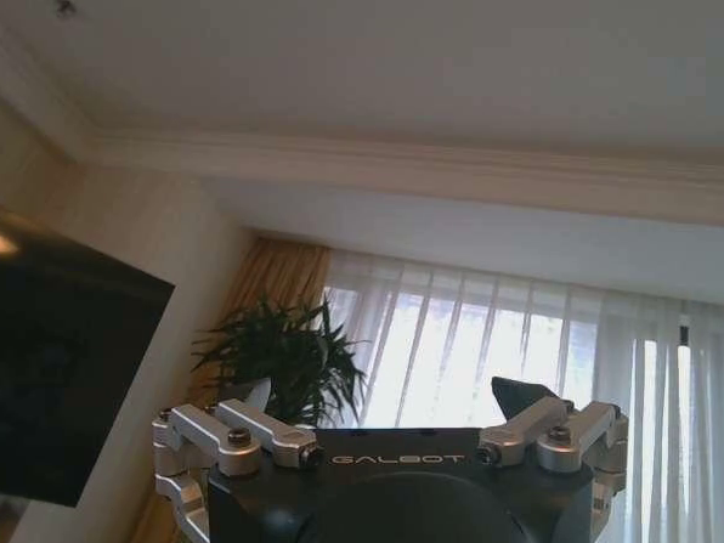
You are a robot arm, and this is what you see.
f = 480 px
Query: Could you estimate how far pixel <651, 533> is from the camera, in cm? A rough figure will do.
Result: 209 cm
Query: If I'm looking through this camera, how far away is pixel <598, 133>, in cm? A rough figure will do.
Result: 182 cm
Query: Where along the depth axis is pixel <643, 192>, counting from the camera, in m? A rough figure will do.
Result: 1.85 m
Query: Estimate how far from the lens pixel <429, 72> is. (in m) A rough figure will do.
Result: 1.74 m
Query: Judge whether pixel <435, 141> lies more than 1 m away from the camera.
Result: Yes
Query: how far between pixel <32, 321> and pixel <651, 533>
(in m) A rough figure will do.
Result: 2.72 m
